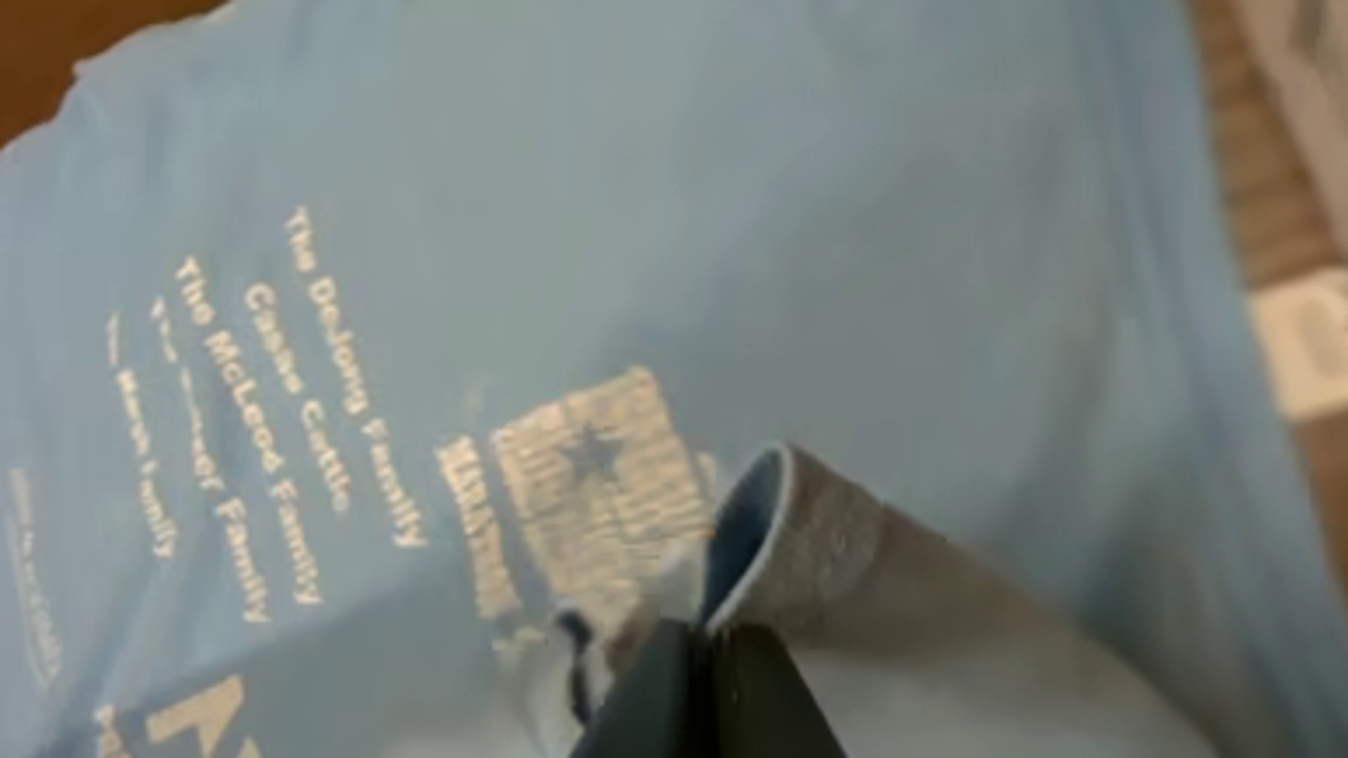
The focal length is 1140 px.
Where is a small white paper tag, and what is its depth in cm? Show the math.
Position in the image: (1311, 309)
Edges: (1297, 281), (1336, 412)
Span in pixels = √((1336 − 1297)² + (412 − 281)²) = 137 px
Actual span ≈ 2.7 cm
Depth = focal length × actual span / span in pixels = 1140 × 2.7 / 137 = 22.5 cm
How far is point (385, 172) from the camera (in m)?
0.342
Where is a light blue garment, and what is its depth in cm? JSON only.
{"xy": [689, 165], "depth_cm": 29.8}
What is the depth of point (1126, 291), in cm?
24.8
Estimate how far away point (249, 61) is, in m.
0.374
